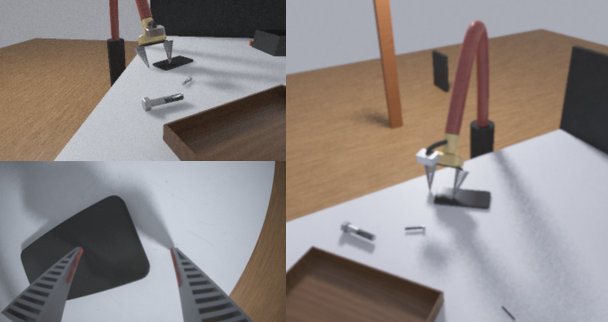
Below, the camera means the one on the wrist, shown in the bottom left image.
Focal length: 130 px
**Give the depth of the phone at 100,245 relative to the camera. Use centimeters.**
10.3 cm

**Tell me how far into the scene the surface at 173,222 sits, measured from the camera. Use centimeters.**
10.4 cm

**Could you work out the distance between the surface at 251,169 and the phone at 100,245 in centimeters?**
16.5 cm

**How far does the surface at 206,171 lie from the point of view of this shot in centimeters?**
9.8 cm

